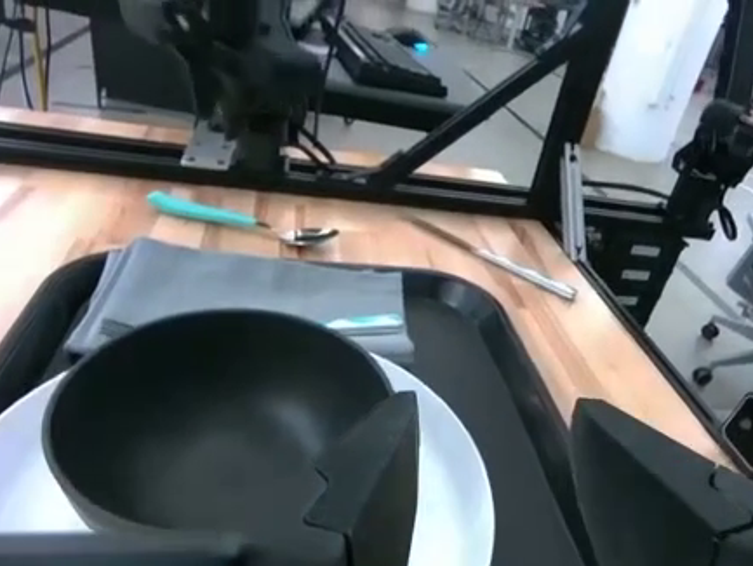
Prompt: Forward gap along the tool axis between gripper tips and the grey cloth seen at (x=164, y=279), in meters? No need to be exact.
Response: 0.34 metres.

Prompt: How far do I need to slide sideways to line up with the grey cloth seen at (x=164, y=279), in meters? No need to be exact.
Response: Left by 0.24 metres.

